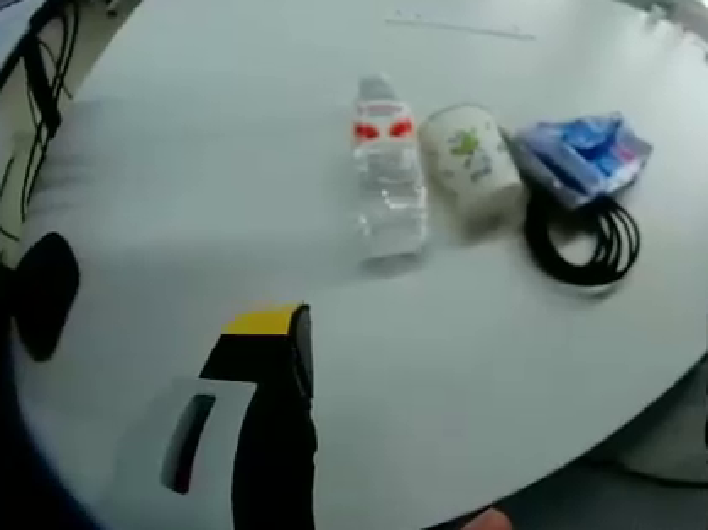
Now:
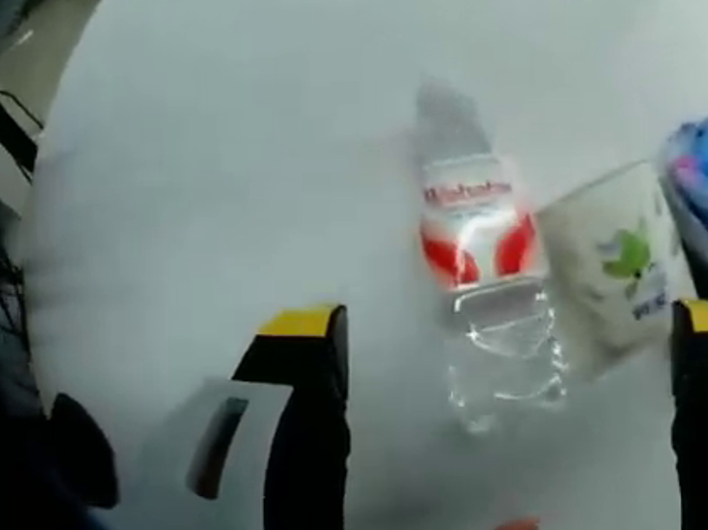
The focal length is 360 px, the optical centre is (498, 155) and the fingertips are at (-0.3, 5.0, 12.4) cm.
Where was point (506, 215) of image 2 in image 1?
[397, 116]
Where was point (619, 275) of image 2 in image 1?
[460, 154]
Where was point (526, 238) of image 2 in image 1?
[406, 127]
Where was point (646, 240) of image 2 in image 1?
[476, 137]
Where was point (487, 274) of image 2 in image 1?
[383, 138]
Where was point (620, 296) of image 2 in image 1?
[462, 169]
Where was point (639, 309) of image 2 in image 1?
[474, 174]
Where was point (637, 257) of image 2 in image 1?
[470, 144]
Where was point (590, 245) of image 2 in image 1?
[444, 142]
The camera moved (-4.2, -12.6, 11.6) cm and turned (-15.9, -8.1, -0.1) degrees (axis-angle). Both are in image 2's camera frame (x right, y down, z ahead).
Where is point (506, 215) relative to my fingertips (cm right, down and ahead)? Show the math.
Same point in image 1: (397, 116)
Lens distortion: small
Corrected for the turn = (397, 116) rotated by (15.9, 8.1, 0.1) degrees = (445, 12)
Shift in y = 12 - 215 = -203 px
Pixels from centre = 12 - 155 = -143 px
Depth = (focal length * move down - pixels from centre * move ahead) / shift = (360 * (-12.6) - (-143) * 11.6) / (-203) = (-4536 - (-1658.8)) / (-203) = -2877.2 / (-203) = 14.2 cm
Right of the camera = (x - centre x) * depth / focal length = (506 - 498) * 14.2 / 360 = 0.3 cm
Down from the camera = (y - centre y) * depth / focal length = (215 - 155) * 14.2 / 360 = 2.4 cm
From the fingertips = (right, down, depth) - fingertips = (0.3, 2.4, 14.2) - (-0.3, 5.0, 12.4) = (0.6, -2.6, 1.8) cm
Is that point where the fingertips would close? no
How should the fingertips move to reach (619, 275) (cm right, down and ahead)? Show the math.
Same point in image 1: (460, 154)
Lens distortion: small
Corrected for the turn = (460, 154) rotated by (15.9, 8.1, 0.1) degrees = (511, 51)
Shift in y = 51 - 275 = -224 px
Pixels from centre = 51 - 155 = -104 px
Depth = (focal length * move down - pixels from centre * move ahead) / shift = (360 * (-12.6) - (-104) * 11.6) / (-224) = (-4536 - (-1206.4)) / (-224) = -3329.6 / (-224) = 14.9 cm
Right of the camera ~ 5.4 cm
Down from the camera ~ 5.4 cm
From the fingertips = (right, down, depth) - fingertips = (5.4, 5.4, 14.9) - (-0.3, 5.0, 12.4) = (5.7, 0.4, 2.5) cm
Is that point where the fingertips would close? no
